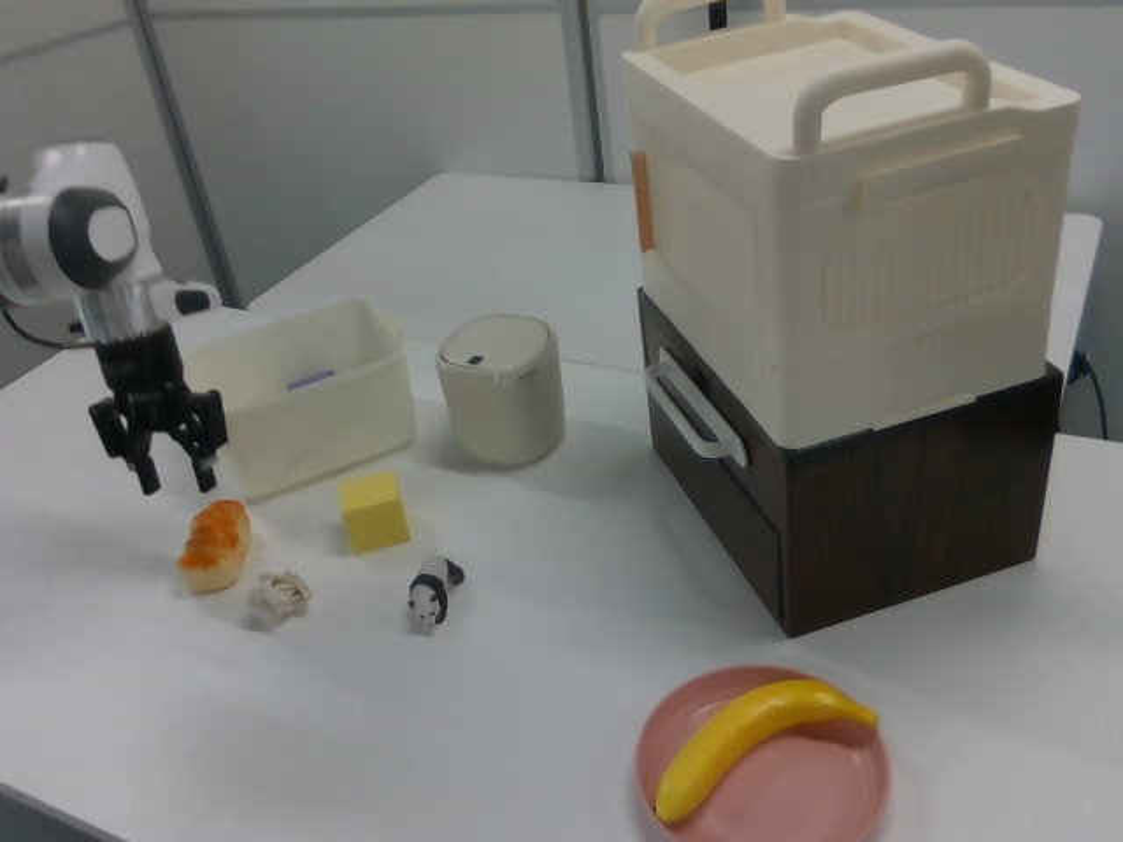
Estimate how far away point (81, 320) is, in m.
1.024
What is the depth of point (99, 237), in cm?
92.4
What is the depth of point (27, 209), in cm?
90.2
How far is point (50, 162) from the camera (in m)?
0.958
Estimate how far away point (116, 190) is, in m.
0.988
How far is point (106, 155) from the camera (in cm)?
98.4
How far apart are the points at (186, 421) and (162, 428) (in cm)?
2.7
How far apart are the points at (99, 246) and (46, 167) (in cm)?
10.2
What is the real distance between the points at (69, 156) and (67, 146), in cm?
1.5
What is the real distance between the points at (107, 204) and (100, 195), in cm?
1.4
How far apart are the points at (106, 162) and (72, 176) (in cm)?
4.4
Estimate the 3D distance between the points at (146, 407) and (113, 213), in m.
0.216
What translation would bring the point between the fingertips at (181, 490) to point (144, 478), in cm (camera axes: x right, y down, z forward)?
-3.6, -1.3, -0.6
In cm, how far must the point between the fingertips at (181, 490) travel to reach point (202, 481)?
4.0
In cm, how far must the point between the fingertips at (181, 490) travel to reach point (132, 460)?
5.8
